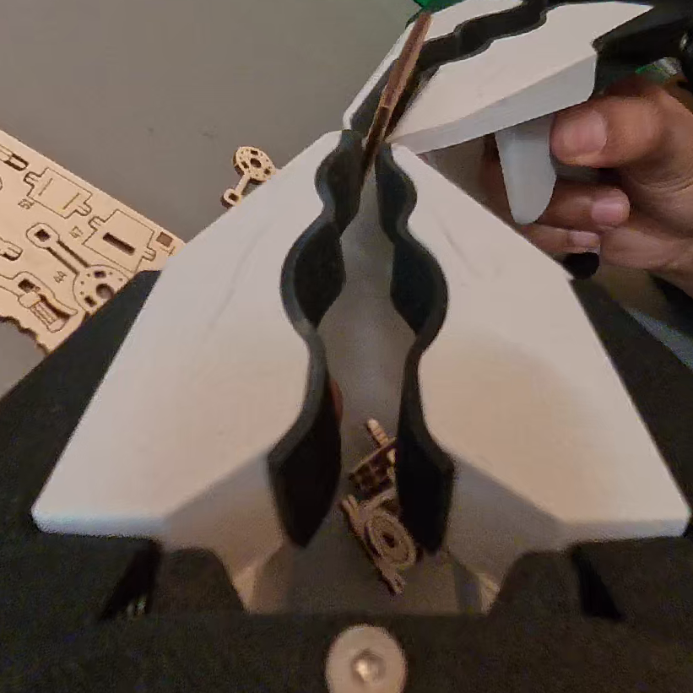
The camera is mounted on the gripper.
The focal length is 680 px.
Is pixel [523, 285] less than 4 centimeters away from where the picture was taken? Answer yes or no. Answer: no
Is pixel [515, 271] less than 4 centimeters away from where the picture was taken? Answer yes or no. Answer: no
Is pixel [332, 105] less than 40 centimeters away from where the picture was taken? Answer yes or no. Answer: yes
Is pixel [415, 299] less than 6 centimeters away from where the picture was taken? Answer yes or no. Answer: no
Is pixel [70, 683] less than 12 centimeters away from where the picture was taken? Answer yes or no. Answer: yes
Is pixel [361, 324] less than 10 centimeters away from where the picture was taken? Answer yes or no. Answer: no
